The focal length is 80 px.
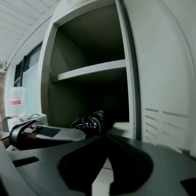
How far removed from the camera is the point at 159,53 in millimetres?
58

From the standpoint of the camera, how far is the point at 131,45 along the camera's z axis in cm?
11.6

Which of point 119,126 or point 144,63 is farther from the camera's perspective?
point 119,126

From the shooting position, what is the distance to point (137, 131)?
0.372 feet

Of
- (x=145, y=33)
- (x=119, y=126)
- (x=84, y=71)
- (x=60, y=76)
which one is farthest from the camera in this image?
(x=119, y=126)

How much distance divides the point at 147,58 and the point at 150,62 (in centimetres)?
1.1

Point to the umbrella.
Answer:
(88, 121)

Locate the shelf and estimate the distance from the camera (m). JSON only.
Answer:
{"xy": [90, 70], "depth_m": 0.204}

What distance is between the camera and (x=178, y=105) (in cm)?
4.2

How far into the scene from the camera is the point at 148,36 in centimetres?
6.9

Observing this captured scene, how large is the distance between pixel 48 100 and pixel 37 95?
39 millimetres

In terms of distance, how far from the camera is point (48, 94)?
0.791 ft

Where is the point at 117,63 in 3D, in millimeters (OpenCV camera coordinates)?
(45, -83, 175)

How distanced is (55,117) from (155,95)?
299mm

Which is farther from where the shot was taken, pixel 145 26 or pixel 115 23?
pixel 115 23

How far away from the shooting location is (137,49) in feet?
0.345

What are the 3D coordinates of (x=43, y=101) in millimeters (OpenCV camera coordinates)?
(-163, 10, 215)

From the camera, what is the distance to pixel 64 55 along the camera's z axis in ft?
1.012

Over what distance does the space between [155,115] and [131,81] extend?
6.3 cm
